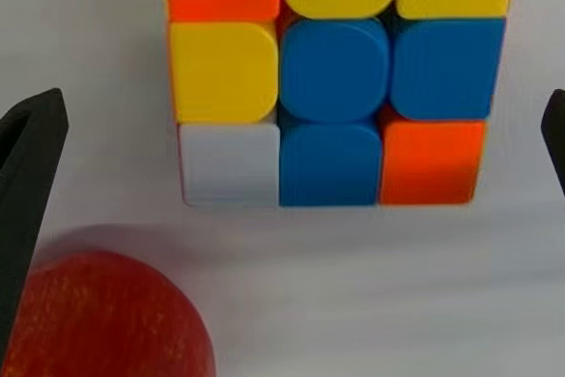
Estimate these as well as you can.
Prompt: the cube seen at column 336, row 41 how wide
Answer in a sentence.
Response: The width across the cube seen at column 336, row 41 works out to 2.4 cm.

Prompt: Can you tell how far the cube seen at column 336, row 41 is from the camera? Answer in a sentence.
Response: From the viewpoint of this photo, the cube seen at column 336, row 41 is 13.4 cm away.

